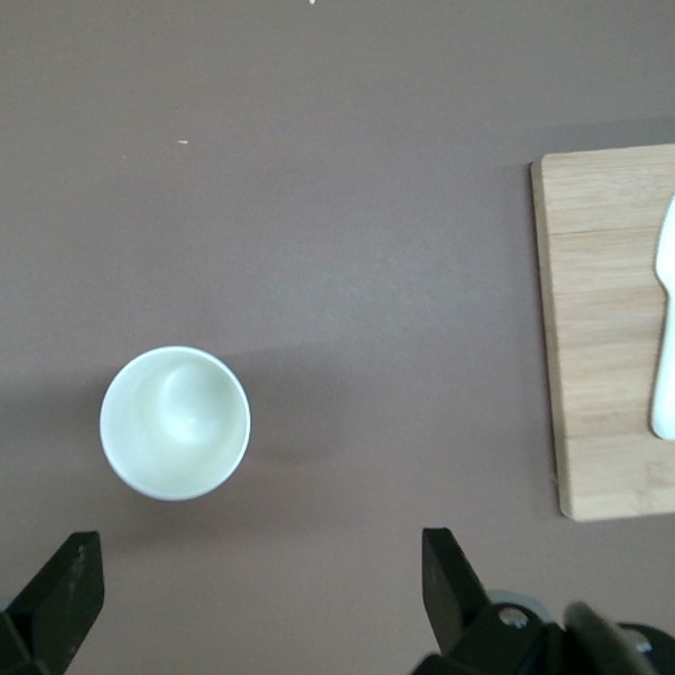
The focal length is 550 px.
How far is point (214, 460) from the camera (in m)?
0.29
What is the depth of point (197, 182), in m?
0.35
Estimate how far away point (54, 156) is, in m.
0.35
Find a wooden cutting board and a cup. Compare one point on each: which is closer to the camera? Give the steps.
Wooden cutting board: at (601, 200), depth ~ 34.8 cm
Cup: at (176, 408), depth ~ 30.7 cm
Compare the depths: 30.7 < 34.8
Closer to the camera: cup
